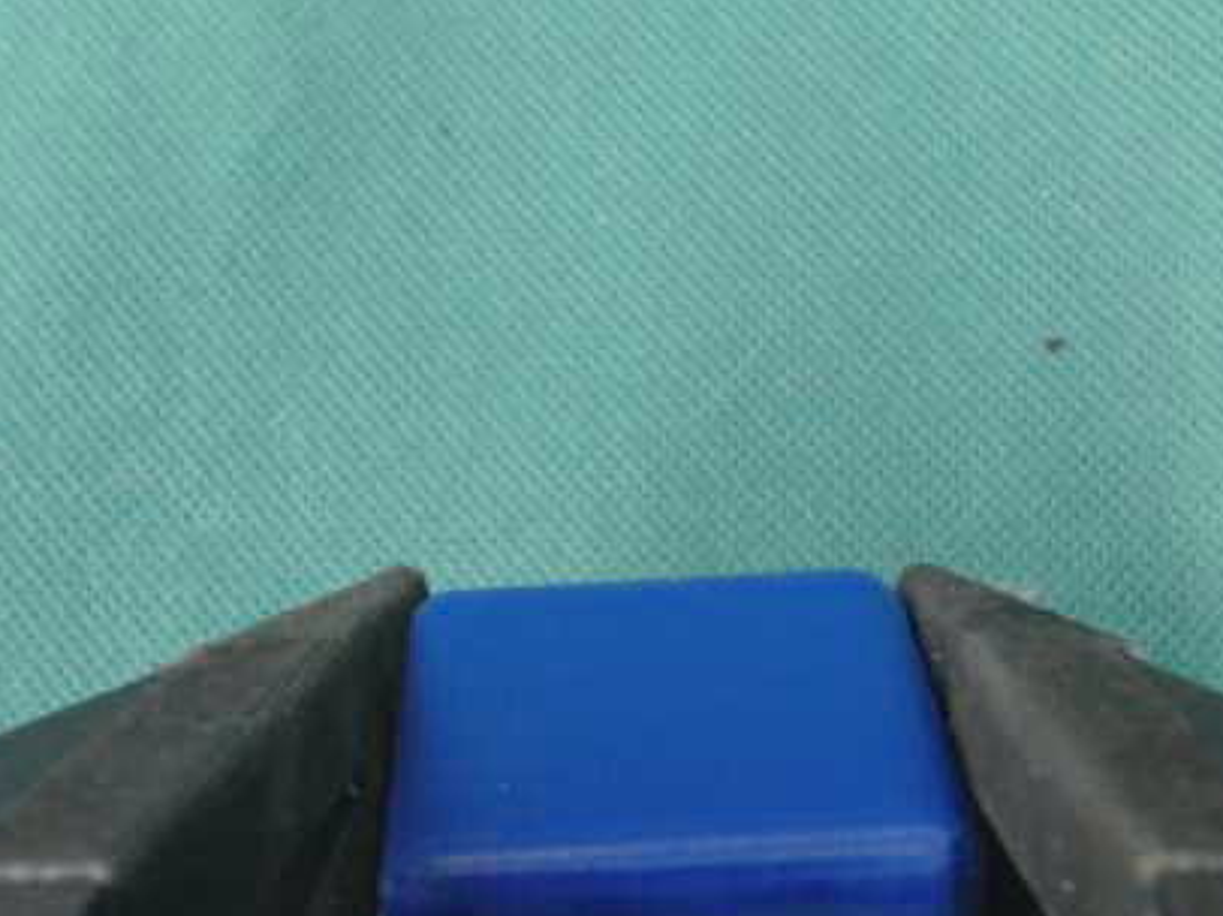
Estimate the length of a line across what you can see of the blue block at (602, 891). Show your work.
Real span ≈ 3.7 cm
Opposite edges: (383, 894), (974, 887)
Apparent span = √((974 - 383)² + (894 - 887)²) = 591 px
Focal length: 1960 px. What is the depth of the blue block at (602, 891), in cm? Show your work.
Depth = focal length × real span / apparent span = 1960 × 3.7 / 591 = 12.3 cm
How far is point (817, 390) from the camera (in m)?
0.205
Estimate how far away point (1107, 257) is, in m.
0.207
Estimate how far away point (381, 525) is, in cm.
20.3
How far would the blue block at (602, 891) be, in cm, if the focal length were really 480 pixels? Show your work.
Depth = focal length × real span / apparent span = 480 × 3.7 / 591 = 3.0 cm
